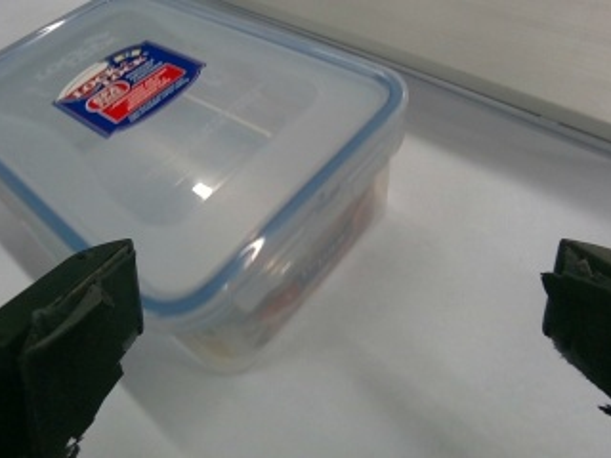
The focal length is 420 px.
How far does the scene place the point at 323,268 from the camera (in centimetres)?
18.9

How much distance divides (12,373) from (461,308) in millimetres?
155

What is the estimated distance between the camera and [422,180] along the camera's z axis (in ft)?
0.695

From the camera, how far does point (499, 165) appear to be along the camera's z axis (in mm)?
210

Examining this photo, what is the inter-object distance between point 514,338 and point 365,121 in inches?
3.99

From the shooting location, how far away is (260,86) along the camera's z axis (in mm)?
160

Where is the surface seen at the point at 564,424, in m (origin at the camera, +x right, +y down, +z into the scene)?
(0.089, 0.067, 0.141)

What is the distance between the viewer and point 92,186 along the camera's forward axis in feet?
0.463

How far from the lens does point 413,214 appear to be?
0.200 meters

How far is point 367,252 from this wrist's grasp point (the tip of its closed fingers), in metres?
0.081

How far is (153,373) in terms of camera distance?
6.75 inches

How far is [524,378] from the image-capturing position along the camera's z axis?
0.497ft

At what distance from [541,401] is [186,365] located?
0.136 m

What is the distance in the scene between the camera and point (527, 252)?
18.1 centimetres

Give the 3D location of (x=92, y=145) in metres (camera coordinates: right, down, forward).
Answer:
(-0.078, -0.031, 0.152)

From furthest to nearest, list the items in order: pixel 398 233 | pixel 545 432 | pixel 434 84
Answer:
pixel 434 84, pixel 398 233, pixel 545 432

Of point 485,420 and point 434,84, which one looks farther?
point 434,84

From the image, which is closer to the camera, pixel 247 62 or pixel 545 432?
pixel 545 432

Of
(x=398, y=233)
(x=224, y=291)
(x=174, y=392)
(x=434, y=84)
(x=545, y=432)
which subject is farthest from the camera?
(x=434, y=84)

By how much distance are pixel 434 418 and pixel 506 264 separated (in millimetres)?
74

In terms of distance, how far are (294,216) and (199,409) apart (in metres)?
0.090

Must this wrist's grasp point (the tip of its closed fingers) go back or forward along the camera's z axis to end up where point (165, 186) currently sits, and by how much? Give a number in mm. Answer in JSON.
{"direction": "forward", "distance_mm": 25}

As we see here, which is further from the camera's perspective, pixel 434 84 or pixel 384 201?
pixel 434 84

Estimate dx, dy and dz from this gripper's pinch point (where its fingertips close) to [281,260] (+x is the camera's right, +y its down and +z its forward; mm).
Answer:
(-16, 3, 17)

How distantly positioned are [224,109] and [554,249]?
0.495 ft

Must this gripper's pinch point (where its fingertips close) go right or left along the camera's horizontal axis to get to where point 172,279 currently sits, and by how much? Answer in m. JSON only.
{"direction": "left", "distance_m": 0.046}

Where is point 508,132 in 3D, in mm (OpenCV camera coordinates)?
(109, -52, 222)
